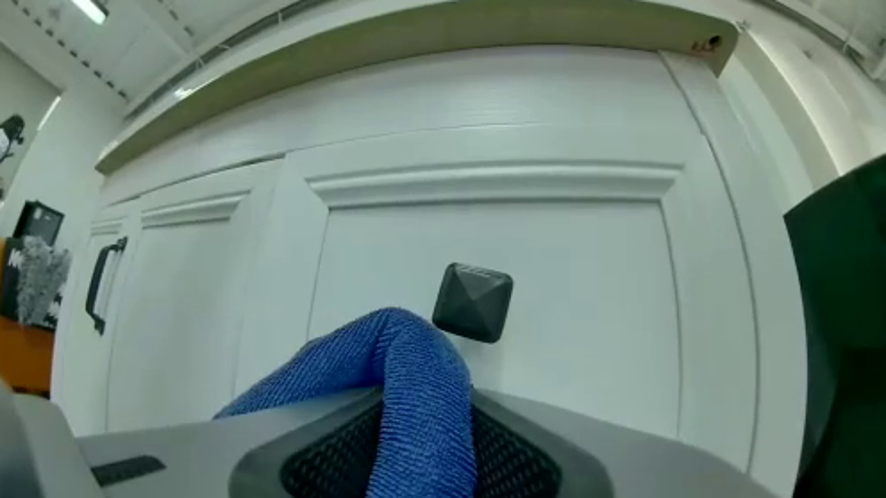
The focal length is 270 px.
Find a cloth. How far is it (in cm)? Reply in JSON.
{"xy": [401, 484], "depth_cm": 6.5}
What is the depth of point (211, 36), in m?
1.64
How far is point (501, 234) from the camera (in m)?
0.13
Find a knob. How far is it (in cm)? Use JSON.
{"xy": [474, 300], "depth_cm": 10.5}
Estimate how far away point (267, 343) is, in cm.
13.4
